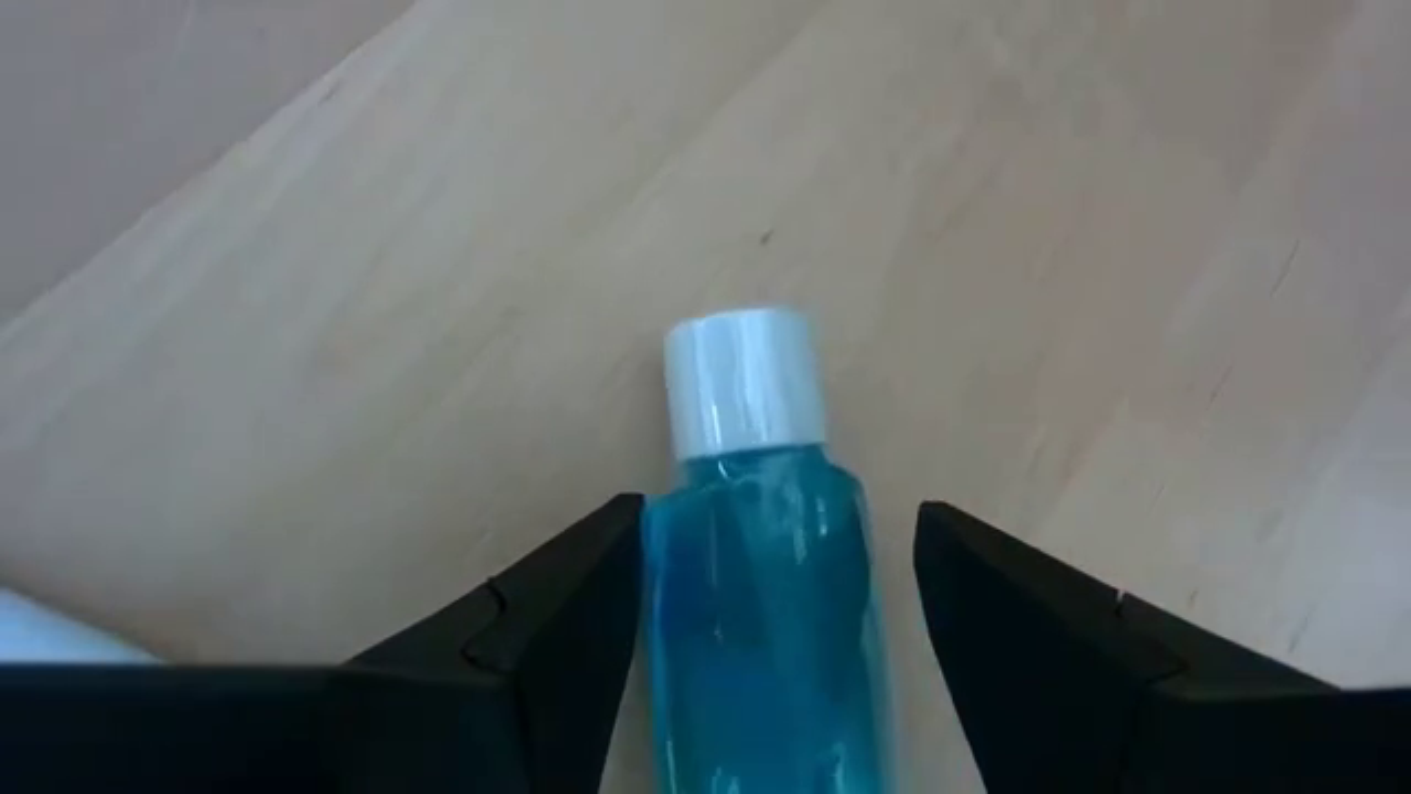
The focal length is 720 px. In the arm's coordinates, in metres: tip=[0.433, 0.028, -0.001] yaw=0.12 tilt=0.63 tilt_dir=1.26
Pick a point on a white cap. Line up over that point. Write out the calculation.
White cap: pixel (741, 380)
Where the gripper would land: (778, 528)
Error right in the image ≈ -0.010 m
Error up in the image ≈ 0.019 m
Image right, in the arm's axes = (cos(yaw), sin(yaw)) = (cos(0.12), sin(0.12)) = (0.993, 0.120)
Image up, in the arm's axes = (-sin(yaw), cos(yaw)) = (-0.120, 0.993)
Move = error right · image right + error up · image up = -0.010 · (0.993, 0.120) + 0.019 · (-0.120, 0.993) = (-0.012, 0.018) m
Target = tip + move = (0.433, 0.028) + (-0.012, 0.018) = (0.421, 0.046) m
Length of the move = √((-0.012)² + 0.018²) = 0.022 m
Lined up before moving (within 0.02 m)? 0.022 ≥ 0.02, so no
